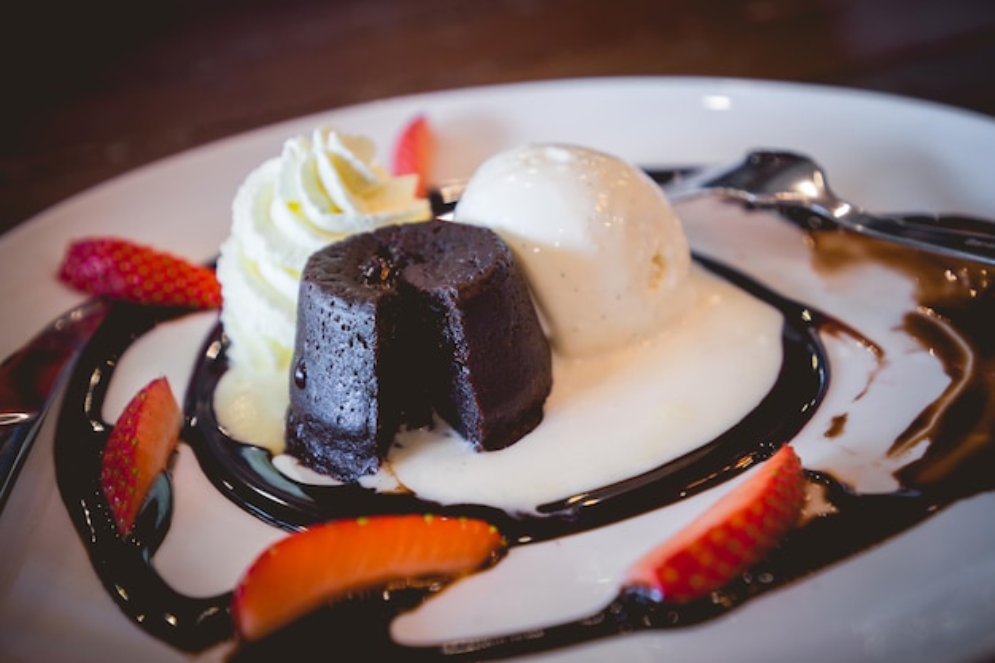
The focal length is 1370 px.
(1) Tell me the actual length of the red strawberry at (356, 563).
Options: 0.7 cm | 4.3 cm | 2.3 cm | 1.3 cm
Solution: 4.3 cm
(2) How long is the vanilla ice cream scoop at (584, 240) please?
Options: 7.8 cm | 4.7 cm
Solution: 4.7 cm
(3) Edge to edge, how wide is the chocolate lava cake at (412, 345)?
Options: 2.3 cm | 4.7 cm
Solution: 4.7 cm
(4) Work out how far the whipped cream swirl at (298, 229) is from the camera's viewpoint.
Options: 27.4 cm | 7.2 cm | 17.6 cm | 11.2 cm
Solution: 27.4 cm
(5) The red strawberry at (356, 563) and the vanilla ice cream scoop at (584, 240): which one is nearer to the camera?
Options: the vanilla ice cream scoop | the red strawberry
Solution: the red strawberry
